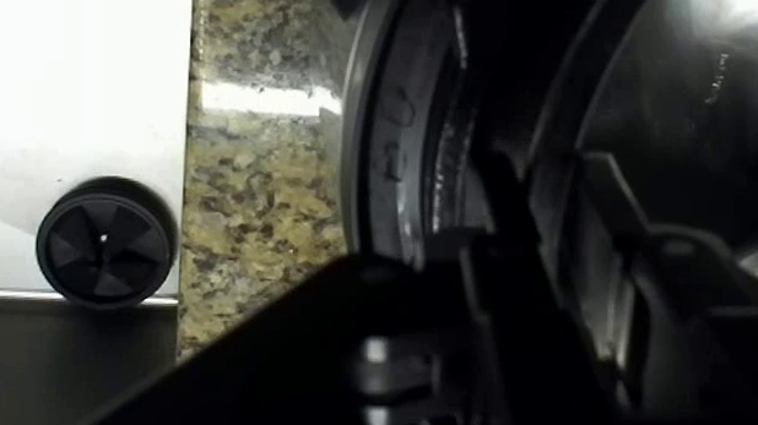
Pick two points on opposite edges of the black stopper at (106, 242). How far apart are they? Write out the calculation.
Real size ~ 8.3 cm
Opposite edges: (106, 178), (106, 308)
Size in the image = 308 - 178 = 130 px
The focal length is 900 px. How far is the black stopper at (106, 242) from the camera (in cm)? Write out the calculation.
Distance from the camera = focal length * real size / size in the image = 900 * 8.3 / 130 = 57.5 cm
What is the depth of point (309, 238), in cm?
42.4
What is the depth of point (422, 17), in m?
0.184
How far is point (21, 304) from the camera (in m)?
0.587
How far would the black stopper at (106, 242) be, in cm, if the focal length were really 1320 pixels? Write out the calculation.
Distance from the camera = focal length * real size / size in the image = 1320 * 8.3 / 130 = 84.3 cm
